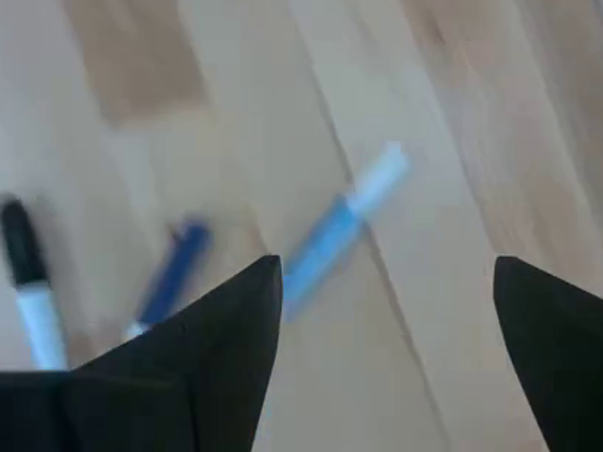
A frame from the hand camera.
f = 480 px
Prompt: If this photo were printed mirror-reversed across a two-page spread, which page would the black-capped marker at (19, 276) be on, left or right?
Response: Right.

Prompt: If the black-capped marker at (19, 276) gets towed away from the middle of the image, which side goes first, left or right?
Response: Left.

